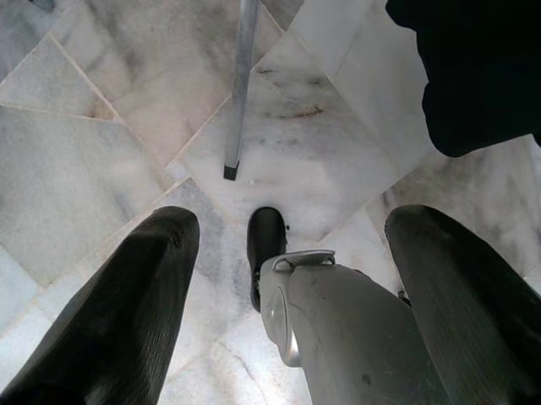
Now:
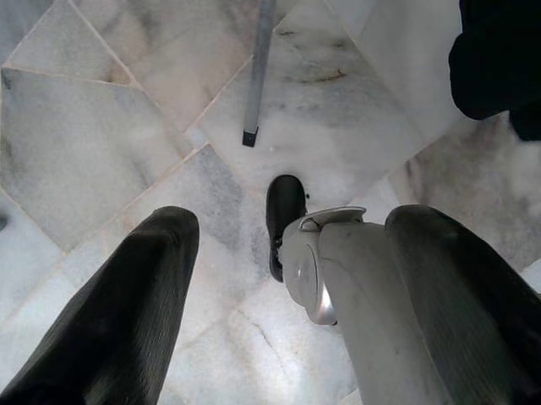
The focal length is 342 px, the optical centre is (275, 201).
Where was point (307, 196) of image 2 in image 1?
[287, 227]
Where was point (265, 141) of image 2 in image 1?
[246, 174]
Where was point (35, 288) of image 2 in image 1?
[10, 325]
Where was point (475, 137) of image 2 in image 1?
[447, 169]
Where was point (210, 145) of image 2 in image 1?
[191, 178]
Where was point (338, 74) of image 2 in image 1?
[315, 110]
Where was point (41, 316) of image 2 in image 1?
[15, 355]
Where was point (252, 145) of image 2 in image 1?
[233, 178]
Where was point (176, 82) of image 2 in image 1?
[158, 117]
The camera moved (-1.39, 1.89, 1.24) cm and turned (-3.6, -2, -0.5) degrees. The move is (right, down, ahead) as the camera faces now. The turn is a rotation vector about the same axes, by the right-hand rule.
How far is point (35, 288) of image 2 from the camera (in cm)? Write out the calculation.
In image 1: (10, 325)
Lens distortion: small
Corrected for the turn = (10, 325) rotated by (3.6, 2, 0.5) degrees = (33, 296)
Disparity in y = 296 - 288 = 8 px, too small to triangulate
Depth ≈ 61.8 cm
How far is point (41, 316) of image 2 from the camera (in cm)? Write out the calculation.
In image 1: (15, 355)
Lens distortion: small
Corrected for the turn = (15, 355) rotated by (3.6, 2, 0.5) degrees = (38, 324)
Disparity in y = 324 - 316 = 8 px, too small to triangulate
Depth ≈ 62.3 cm
